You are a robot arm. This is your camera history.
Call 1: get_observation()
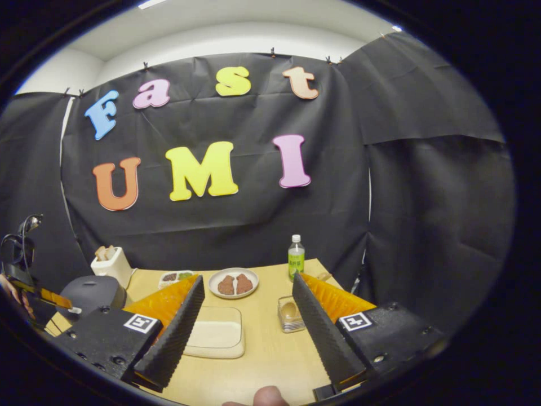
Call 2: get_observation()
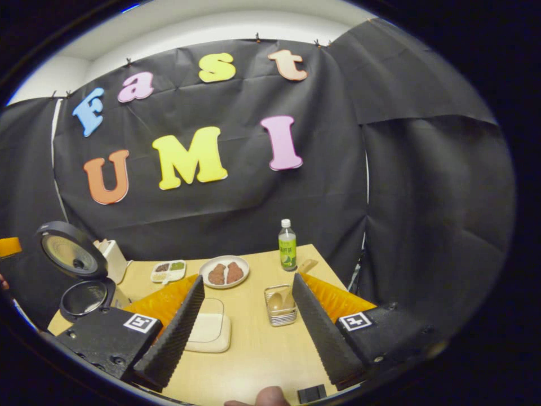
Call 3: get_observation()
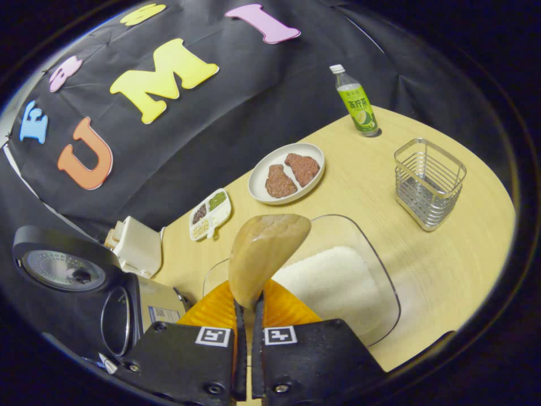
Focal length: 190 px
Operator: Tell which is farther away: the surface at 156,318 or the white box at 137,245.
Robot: the white box at 137,245
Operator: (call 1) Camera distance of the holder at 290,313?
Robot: 15.3 in
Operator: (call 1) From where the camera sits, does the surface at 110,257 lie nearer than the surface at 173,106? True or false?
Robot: true
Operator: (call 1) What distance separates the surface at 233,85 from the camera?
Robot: 32.1 in
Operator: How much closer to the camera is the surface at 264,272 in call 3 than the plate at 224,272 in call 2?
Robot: 21.8 in
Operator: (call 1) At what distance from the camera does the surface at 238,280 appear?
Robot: 26.2 in
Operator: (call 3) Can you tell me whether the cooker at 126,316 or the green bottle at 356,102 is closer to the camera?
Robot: the cooker
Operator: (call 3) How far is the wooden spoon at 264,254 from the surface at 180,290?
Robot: 17.0 in
